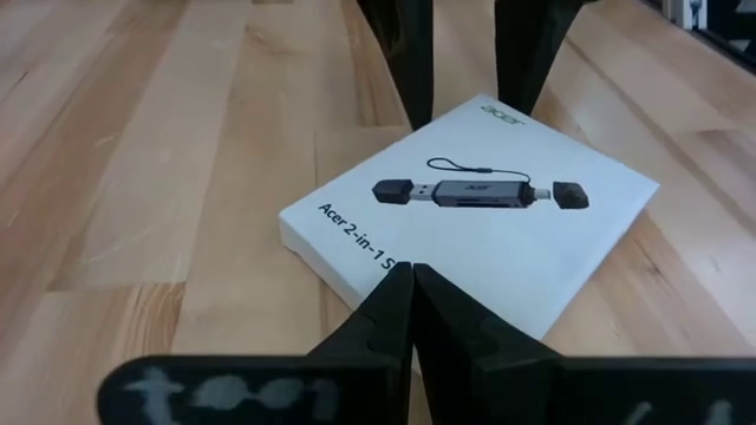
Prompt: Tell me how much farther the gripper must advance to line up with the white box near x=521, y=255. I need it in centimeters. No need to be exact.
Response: about 1 centimeter

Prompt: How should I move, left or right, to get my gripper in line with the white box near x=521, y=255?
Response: right

